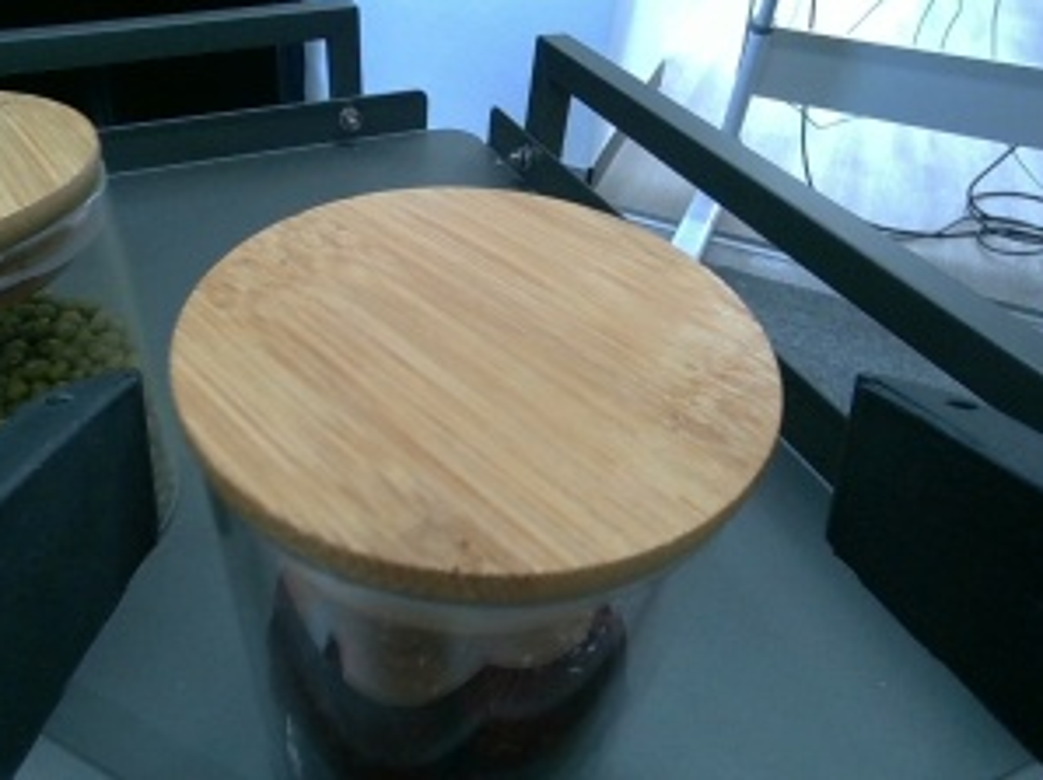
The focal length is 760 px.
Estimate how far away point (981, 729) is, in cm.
14.0
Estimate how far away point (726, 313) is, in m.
0.089
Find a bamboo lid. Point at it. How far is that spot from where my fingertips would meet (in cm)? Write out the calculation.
Where the fingertips would meet: pixel (481, 403), depth ≈ 11.2 cm
Bamboo lid: pixel (477, 379), depth ≈ 7.9 cm
Ahead = object depth − fingertip depth = 7.9 − 11.2 = -3.3 cm
Right of the fingertips ≈ -0.3 cm
Down from the fingertips ≈ -0.4 cm
Distance = √(ahead² + right² + down²) = √((-3.3)² + (-0.3)² + (-0.4)²) = 3.3 cm
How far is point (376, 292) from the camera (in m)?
0.090
